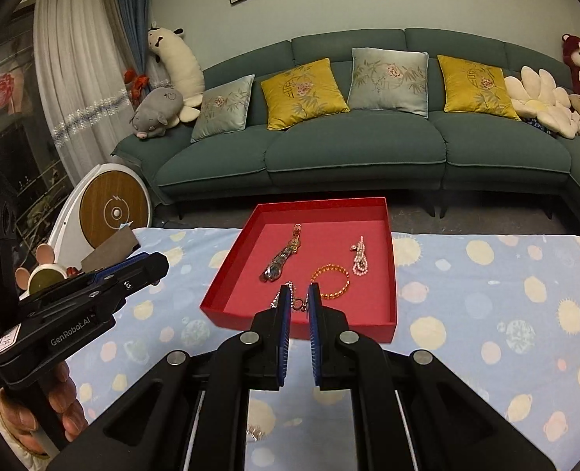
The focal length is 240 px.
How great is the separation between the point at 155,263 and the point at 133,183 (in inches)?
49.60

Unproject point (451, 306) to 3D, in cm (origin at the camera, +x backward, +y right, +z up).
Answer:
(-24.8, 20.5, -9.3)

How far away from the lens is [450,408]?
42mm

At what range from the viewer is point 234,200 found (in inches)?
57.67

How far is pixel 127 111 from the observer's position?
1.23 metres

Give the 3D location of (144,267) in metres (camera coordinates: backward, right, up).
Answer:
(-0.136, -0.095, -0.022)

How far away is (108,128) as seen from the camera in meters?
1.16

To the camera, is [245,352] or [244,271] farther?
[244,271]

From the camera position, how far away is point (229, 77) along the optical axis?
135.9 cm

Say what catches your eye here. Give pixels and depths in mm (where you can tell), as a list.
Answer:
- pearl string [359,256]
- orange bead bracelet [331,282]
- gold watch band [294,241]
- red tray [220,287]: 336 mm

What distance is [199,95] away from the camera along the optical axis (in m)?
1.43

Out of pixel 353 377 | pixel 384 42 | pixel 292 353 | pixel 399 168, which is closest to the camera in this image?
pixel 353 377

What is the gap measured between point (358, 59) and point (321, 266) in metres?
1.21

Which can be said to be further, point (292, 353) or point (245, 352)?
point (292, 353)

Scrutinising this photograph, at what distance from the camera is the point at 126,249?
531mm

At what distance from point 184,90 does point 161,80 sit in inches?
14.91

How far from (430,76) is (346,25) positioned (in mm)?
628

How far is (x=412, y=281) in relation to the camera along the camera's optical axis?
0.30 m
